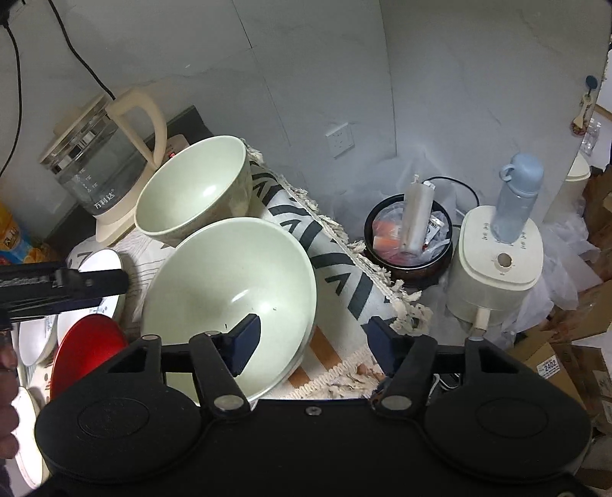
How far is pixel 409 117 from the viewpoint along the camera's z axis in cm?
78.4

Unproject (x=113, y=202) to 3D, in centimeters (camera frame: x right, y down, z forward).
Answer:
(-29.5, -7.4, 34.0)

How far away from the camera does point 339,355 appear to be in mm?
225

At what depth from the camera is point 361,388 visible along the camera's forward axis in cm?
21.5

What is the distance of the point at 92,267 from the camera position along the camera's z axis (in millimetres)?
332

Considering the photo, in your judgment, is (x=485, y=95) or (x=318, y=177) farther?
(x=318, y=177)

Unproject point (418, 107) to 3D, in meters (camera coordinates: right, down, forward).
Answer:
(0.310, -0.427, 0.722)

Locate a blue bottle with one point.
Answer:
[516,199]

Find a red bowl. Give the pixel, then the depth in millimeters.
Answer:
(88, 348), 221 millimeters

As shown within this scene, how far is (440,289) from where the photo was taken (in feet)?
2.167

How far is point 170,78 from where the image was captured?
1.351 feet

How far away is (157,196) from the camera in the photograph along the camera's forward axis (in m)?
0.310

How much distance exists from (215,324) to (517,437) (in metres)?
0.256

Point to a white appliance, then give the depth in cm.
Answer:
(497, 260), 45.6 cm

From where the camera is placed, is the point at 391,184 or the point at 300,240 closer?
the point at 300,240

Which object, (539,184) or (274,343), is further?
(539,184)

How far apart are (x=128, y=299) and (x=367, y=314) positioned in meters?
0.290

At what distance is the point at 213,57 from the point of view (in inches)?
17.06

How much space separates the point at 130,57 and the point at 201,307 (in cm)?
46.1

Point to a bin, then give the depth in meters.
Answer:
(409, 237), 0.639 meters

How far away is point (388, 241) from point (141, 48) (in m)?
0.689
